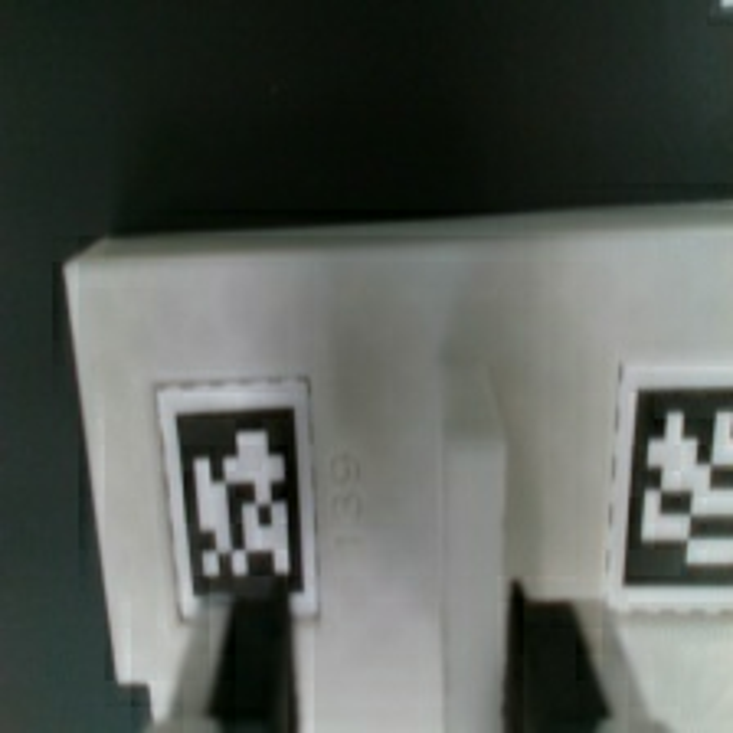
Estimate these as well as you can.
**Can you tell how far point 669,643 is from the camera? Tell me briefly.**
Close to 9 cm.

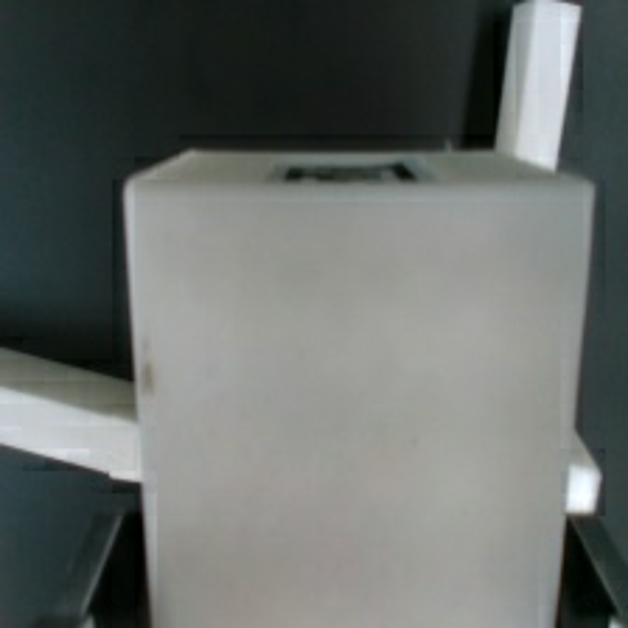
**Can you tell how far point 528,82 is from the camera? Tell me briefly.**
Close to 21 cm.

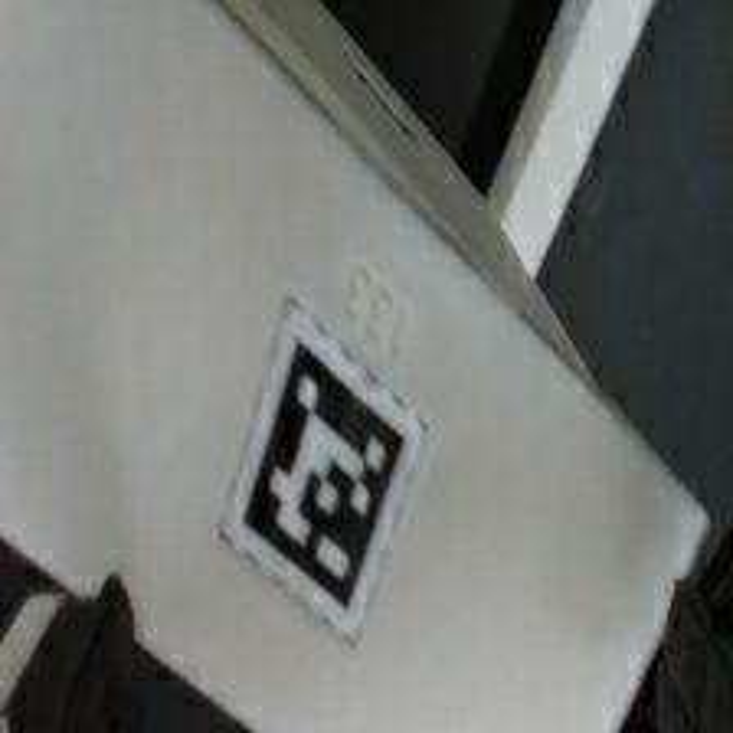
**Can you tell how far point 626,161 is from the camera? Tell me briefly.**
Close to 24 cm.

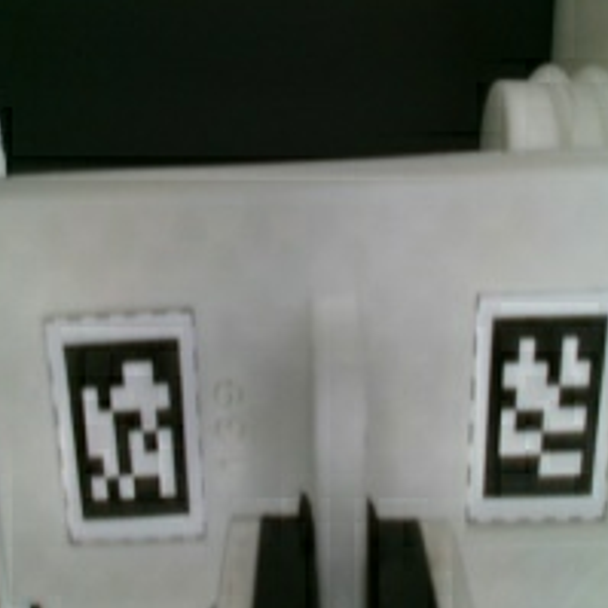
**Can you tell how far point 7,80 is from the camera? Tell me briefly.**
Close to 14 cm.

